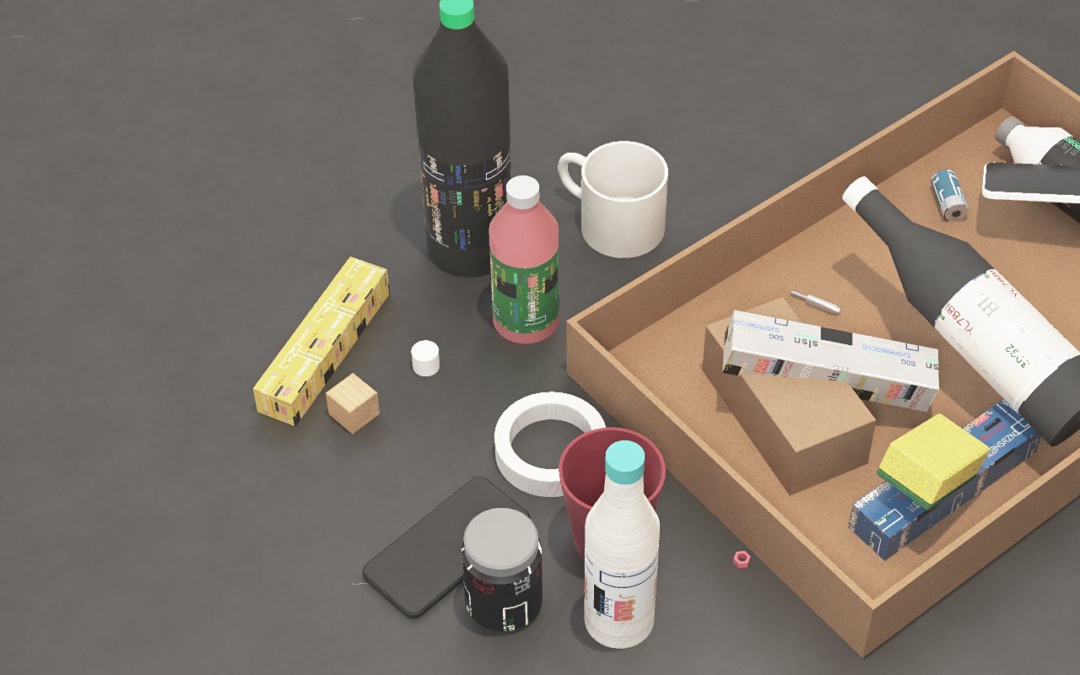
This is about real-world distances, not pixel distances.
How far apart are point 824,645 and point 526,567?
0.878 ft

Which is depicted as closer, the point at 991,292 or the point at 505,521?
the point at 505,521

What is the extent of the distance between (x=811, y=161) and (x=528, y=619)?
63.9 centimetres

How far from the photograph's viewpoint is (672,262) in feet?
5.919

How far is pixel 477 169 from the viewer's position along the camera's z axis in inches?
70.28

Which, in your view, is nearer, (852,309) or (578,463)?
(578,463)

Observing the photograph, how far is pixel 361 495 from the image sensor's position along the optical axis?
5.656ft

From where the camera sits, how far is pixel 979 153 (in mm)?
1998

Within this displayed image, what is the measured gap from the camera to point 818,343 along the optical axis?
1.718m

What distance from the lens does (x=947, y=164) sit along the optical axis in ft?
6.525

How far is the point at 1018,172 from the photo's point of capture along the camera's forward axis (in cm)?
189.2

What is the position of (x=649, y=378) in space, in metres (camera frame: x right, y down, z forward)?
(0.104, 0.039, 1.805)

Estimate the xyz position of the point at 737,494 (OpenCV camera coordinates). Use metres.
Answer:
(0.171, 0.135, 1.647)

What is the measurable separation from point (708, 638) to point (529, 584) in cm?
16.5

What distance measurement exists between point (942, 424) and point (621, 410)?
0.292m

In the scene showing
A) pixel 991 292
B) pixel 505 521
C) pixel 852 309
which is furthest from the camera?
pixel 852 309

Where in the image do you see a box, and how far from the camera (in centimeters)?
[321,342], 179.6 centimeters

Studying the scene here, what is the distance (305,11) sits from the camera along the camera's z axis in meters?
2.166
